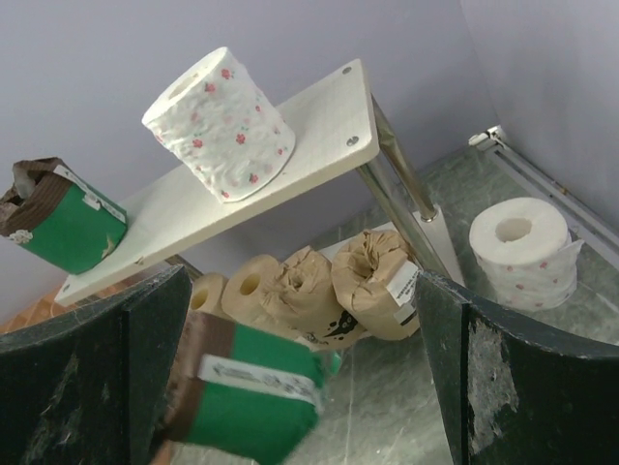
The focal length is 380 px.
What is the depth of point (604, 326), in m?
0.455
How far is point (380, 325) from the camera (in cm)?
48.0
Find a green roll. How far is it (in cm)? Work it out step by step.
Position in the image: (65, 222)
Endpoints: (36, 254), (80, 180)
Size in pixels = sqrt((80 - 36)^2 + (254 - 180)^2) = 86 px
True size ≈ 11.0 cm
Depth = focal length * true size / size in pixels = 380 * 11.0 / 86 = 48.6 cm
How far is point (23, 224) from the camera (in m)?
0.453
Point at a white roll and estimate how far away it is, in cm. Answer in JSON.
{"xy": [525, 251], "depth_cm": 44.7}
